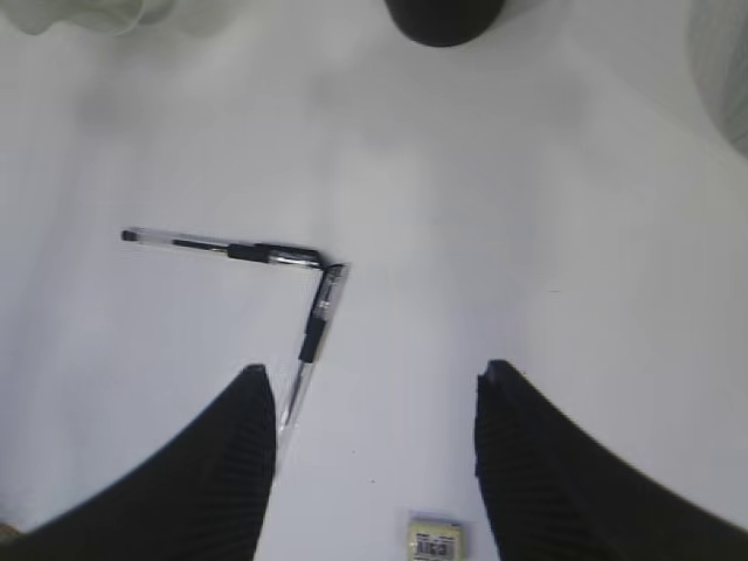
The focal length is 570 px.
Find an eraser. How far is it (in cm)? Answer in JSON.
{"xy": [435, 541], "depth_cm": 34.7}
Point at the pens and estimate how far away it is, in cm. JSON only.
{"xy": [223, 248], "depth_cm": 40.0}
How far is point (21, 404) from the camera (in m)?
0.436
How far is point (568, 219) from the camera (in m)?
0.350
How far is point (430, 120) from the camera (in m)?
0.374
